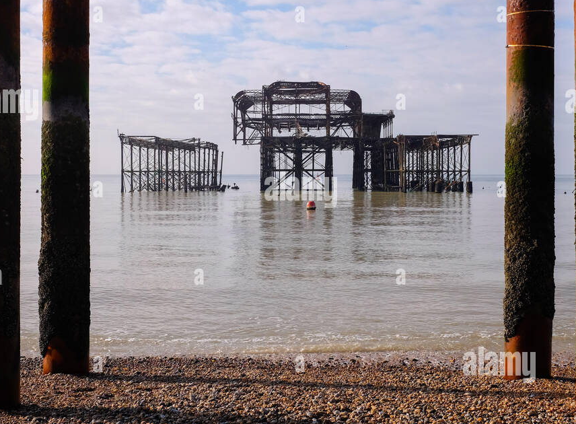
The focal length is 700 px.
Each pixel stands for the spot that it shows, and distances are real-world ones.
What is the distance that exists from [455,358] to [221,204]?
166 ft

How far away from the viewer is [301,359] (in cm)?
877

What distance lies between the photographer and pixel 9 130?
5464 millimetres

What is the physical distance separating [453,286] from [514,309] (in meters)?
9.34

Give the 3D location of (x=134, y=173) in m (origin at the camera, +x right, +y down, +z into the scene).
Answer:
(-16.11, -4.04, 73.75)

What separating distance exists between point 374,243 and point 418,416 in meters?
20.7

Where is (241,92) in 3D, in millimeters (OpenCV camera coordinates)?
(-4134, -10572, 62236)

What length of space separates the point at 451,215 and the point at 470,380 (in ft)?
118

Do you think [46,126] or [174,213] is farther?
[174,213]

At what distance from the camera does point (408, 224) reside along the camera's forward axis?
114 ft

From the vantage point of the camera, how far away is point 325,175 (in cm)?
6887

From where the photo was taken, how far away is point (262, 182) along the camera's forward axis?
71.3 m

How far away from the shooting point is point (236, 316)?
1228cm

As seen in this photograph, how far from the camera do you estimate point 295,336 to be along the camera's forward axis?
10670mm

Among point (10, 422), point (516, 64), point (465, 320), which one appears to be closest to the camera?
point (10, 422)

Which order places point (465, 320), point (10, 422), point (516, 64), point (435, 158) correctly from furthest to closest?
1. point (435, 158)
2. point (465, 320)
3. point (516, 64)
4. point (10, 422)

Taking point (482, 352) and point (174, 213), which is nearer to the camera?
point (482, 352)

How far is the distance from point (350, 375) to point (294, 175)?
60.8 m

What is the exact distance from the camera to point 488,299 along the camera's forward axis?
45.5ft

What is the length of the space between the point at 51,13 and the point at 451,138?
200ft

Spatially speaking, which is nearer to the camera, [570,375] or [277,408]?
[277,408]

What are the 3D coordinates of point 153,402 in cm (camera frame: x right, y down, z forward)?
(-114, 162, 593)

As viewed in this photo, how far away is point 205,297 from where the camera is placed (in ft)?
47.3
